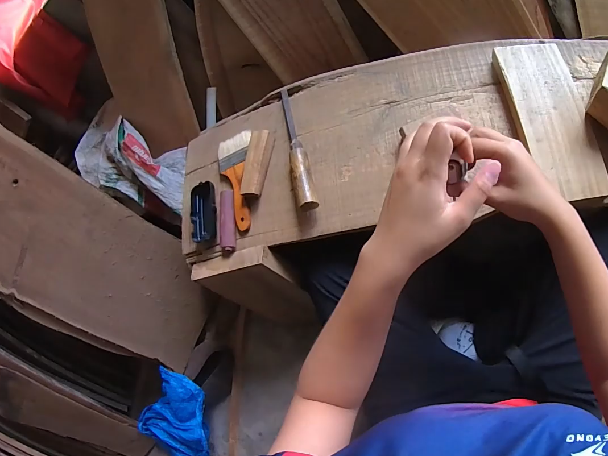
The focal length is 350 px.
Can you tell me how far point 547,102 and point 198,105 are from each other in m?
0.78

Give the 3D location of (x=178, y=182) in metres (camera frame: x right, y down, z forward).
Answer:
(-0.337, -0.125, 0.884)

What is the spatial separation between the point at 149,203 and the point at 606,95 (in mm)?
1021

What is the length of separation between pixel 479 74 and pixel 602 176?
26.1 cm

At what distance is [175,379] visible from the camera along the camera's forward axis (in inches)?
35.15

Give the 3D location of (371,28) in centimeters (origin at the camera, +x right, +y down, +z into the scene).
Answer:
(13.8, -52.3, 79.4)

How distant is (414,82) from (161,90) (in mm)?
626

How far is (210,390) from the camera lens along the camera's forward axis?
2.944 ft

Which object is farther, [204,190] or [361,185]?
[204,190]

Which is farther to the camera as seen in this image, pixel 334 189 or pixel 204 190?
pixel 204 190

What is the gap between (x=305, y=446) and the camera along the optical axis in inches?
11.66

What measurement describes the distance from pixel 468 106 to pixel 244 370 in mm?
841

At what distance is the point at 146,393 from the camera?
3.860ft

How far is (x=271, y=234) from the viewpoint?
0.59m

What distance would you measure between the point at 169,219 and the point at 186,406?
522 millimetres

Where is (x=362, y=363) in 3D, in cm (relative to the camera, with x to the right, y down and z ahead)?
(5.8, 14.3, 34.7)

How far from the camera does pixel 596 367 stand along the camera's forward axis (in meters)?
0.26

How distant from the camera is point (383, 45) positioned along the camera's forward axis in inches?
31.98

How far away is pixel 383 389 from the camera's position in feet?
1.59

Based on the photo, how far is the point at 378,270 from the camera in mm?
302
